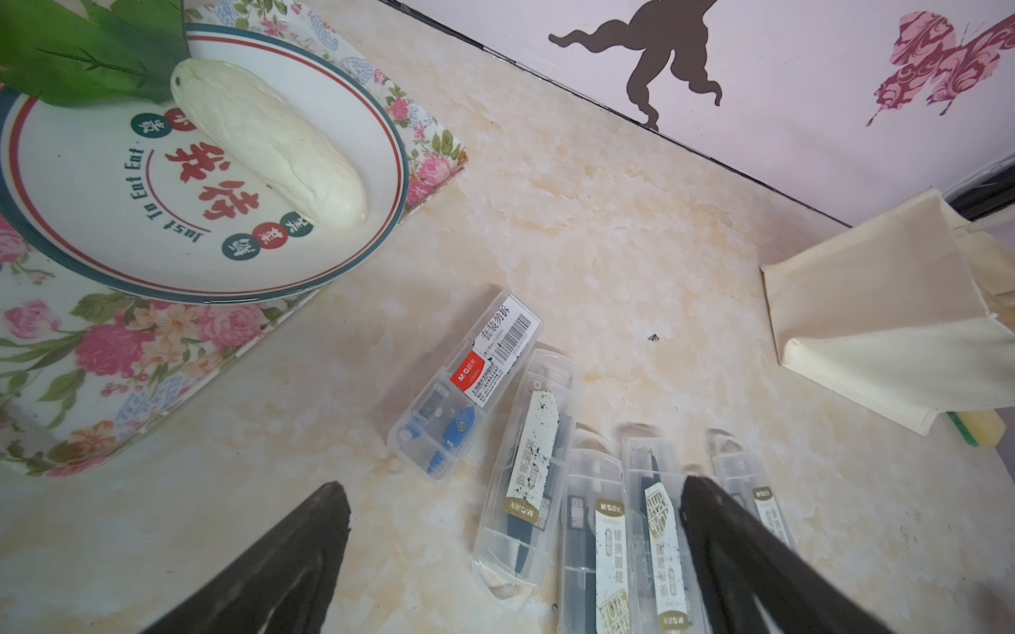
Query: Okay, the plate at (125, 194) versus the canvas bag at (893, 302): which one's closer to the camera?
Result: The plate sits closer.
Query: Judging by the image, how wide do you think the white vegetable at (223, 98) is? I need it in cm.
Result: Somewhere near 3.9 centimeters.
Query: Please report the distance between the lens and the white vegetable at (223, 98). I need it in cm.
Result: Maybe 19.4 centimeters.
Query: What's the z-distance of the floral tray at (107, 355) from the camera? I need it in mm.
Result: 172 millimeters.
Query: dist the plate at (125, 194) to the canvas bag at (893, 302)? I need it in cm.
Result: Around 55.1 centimeters, point to point.
